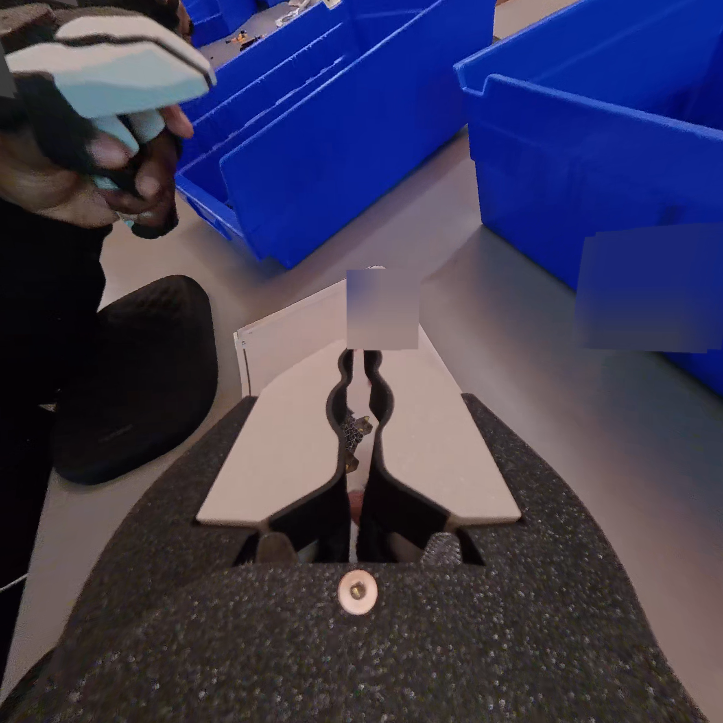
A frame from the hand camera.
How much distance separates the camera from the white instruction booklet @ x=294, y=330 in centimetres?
25.2
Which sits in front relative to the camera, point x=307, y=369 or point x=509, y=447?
point x=509, y=447
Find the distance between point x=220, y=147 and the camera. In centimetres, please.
37.3
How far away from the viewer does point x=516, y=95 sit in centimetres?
15.8
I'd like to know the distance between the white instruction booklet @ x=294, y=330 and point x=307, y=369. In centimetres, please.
15.2
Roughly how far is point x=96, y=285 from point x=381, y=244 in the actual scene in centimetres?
24.8
